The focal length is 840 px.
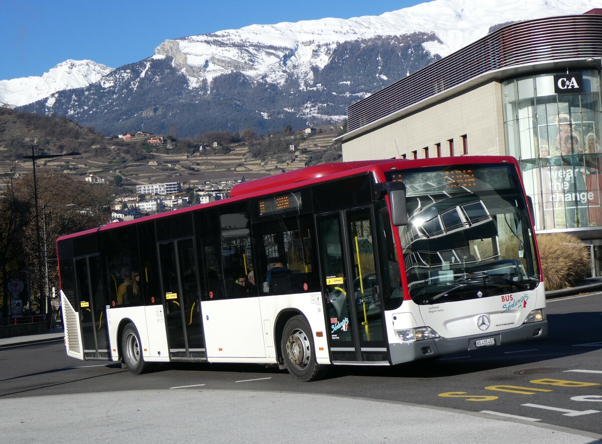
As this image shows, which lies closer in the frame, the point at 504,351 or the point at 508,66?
the point at 504,351

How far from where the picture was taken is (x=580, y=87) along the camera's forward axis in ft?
153

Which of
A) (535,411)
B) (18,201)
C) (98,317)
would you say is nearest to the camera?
(535,411)

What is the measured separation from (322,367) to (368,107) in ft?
176

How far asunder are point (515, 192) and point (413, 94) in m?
47.2

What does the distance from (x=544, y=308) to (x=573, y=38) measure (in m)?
38.7

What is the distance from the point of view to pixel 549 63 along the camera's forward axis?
45.9 metres

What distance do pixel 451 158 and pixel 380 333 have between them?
8.15 feet

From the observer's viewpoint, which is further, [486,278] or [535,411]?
[486,278]

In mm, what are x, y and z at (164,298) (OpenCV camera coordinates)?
(-2457, 1380, 15234)

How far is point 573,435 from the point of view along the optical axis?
270 inches

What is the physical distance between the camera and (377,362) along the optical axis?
1060 centimetres

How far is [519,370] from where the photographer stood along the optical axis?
11172 millimetres

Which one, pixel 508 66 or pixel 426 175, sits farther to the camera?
pixel 508 66

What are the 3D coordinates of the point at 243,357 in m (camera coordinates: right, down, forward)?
(-0.90, 2.12, 13.16)

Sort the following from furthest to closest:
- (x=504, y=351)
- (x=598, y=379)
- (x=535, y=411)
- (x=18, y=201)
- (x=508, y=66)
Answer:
(x=18, y=201)
(x=508, y=66)
(x=504, y=351)
(x=598, y=379)
(x=535, y=411)

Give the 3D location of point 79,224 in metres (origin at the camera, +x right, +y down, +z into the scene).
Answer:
(-18.08, 0.18, 68.94)

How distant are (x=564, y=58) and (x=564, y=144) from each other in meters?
4.68

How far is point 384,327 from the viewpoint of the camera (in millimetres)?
10469

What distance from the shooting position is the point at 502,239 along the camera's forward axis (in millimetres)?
10859

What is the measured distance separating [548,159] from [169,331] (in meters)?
36.3

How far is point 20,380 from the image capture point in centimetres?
1730

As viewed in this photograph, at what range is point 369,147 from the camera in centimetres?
6322
